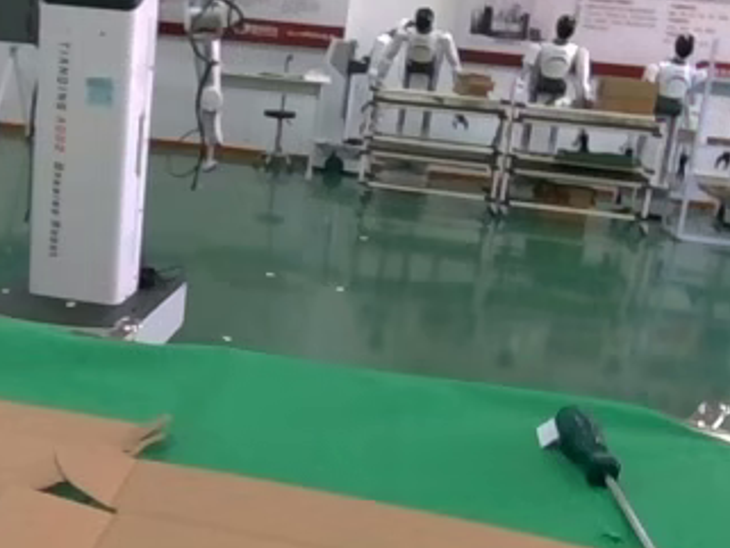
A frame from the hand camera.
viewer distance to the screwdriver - 0.65m
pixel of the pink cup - pink cup not found
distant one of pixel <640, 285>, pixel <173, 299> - pixel <640, 285>
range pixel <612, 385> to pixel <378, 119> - 3.48m
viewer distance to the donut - no donut in view
